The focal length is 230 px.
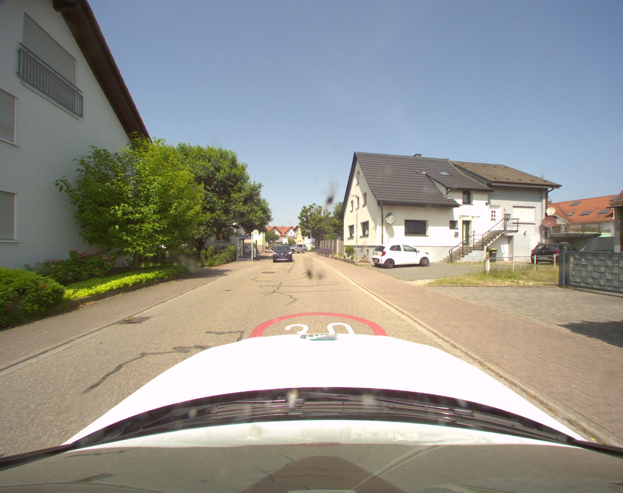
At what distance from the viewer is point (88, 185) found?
841cm

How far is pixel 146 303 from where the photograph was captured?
249 inches

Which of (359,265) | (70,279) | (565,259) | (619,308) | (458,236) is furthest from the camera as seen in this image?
(458,236)

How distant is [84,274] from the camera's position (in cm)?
764

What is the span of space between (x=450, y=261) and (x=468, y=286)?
9.86m

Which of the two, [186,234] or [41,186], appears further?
[186,234]

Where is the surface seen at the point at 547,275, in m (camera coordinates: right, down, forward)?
(10.83, 1.41, 10.91)

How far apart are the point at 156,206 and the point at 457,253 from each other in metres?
18.9

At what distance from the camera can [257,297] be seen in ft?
22.7

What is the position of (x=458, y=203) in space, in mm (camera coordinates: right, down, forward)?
(10490, -2986, 17099)

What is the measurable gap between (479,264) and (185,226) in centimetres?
1657

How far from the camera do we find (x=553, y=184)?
18.9 m

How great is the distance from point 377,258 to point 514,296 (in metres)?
8.23

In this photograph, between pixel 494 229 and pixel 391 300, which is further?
pixel 494 229

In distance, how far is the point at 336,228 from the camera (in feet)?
174

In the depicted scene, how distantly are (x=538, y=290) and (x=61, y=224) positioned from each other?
53.5 ft

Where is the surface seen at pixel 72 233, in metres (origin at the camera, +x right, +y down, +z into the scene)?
(-8.94, -0.41, 8.57)

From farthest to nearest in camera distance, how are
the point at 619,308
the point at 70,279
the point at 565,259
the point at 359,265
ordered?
the point at 359,265
the point at 565,259
the point at 70,279
the point at 619,308

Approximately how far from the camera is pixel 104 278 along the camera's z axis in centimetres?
847

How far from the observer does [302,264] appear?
18.5 metres

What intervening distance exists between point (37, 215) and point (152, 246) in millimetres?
3076

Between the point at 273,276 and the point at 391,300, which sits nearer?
the point at 391,300

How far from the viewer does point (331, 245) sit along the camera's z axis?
29960 millimetres
